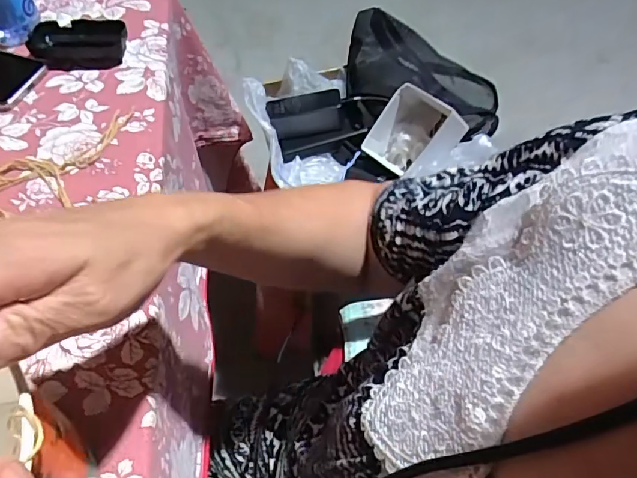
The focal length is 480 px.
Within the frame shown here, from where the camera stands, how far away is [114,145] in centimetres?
47.1

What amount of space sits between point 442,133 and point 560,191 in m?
0.48

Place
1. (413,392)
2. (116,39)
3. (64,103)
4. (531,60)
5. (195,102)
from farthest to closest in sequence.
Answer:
(531,60) → (195,102) → (116,39) → (64,103) → (413,392)

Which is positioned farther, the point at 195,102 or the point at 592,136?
the point at 195,102

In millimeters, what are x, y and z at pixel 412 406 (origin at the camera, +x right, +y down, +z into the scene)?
(50, 90, 263)

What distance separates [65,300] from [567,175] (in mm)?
231

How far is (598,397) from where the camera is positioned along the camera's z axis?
0.627ft

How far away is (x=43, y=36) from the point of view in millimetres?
552

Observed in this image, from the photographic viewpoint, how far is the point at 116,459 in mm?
316

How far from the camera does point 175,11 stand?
64.9 centimetres

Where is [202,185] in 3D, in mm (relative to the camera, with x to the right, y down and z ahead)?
(-159, -73, 638)

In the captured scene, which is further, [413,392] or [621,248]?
[413,392]

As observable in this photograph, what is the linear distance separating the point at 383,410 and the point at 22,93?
509 millimetres

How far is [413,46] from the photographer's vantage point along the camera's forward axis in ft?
2.79

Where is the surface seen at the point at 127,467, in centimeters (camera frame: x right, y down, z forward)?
(-12.9, 15.5, 31.4)

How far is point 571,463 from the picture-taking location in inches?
7.48

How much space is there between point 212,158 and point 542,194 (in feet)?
2.29

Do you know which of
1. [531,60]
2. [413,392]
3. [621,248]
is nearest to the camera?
[621,248]

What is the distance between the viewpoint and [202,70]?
0.73 metres

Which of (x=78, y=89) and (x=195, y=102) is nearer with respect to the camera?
(x=78, y=89)

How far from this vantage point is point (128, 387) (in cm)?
34.4

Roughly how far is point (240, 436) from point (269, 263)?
0.32 metres

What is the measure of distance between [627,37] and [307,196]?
1975mm
